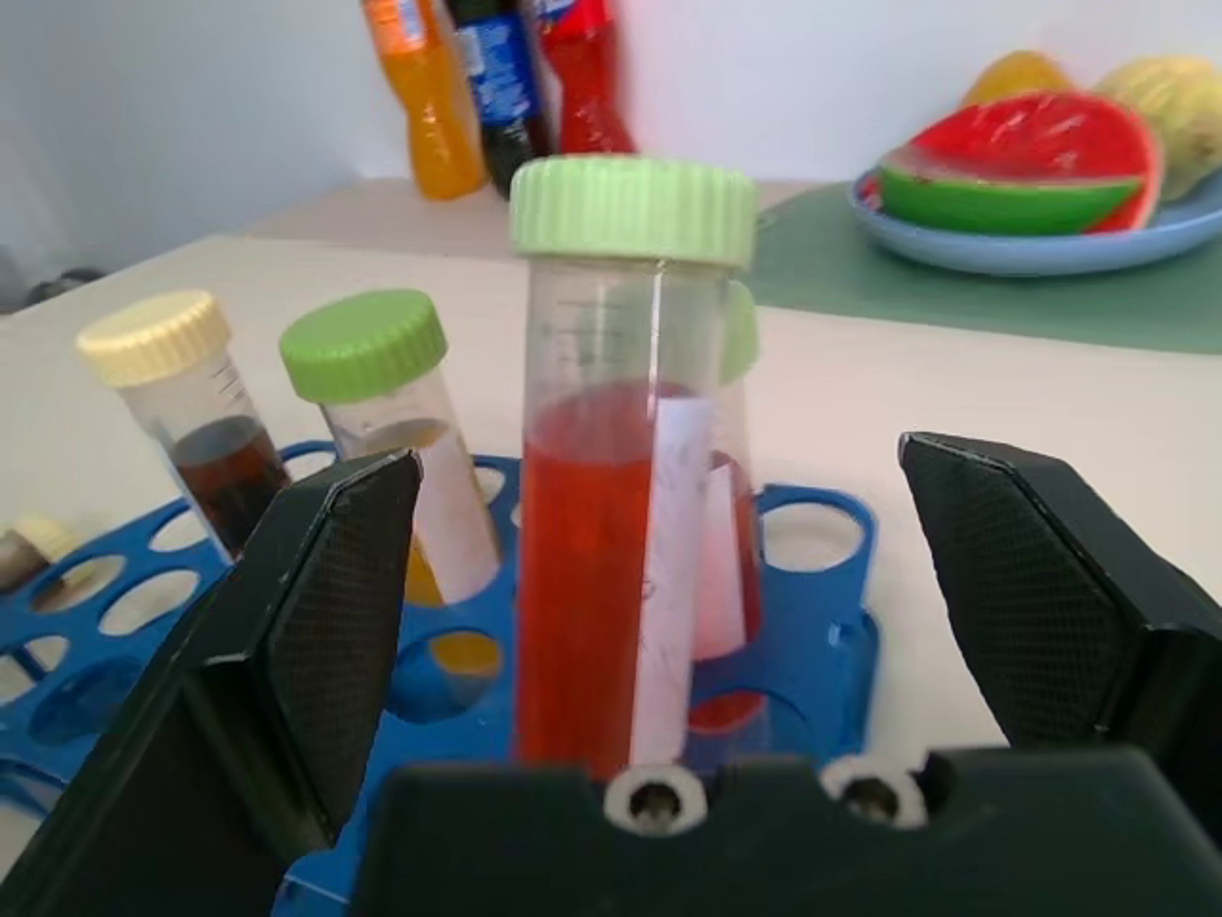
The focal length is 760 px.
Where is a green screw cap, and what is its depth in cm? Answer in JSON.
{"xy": [358, 348], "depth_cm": 14.8}
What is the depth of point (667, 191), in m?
0.094
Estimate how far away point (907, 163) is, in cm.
39.5
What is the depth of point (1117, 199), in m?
0.336
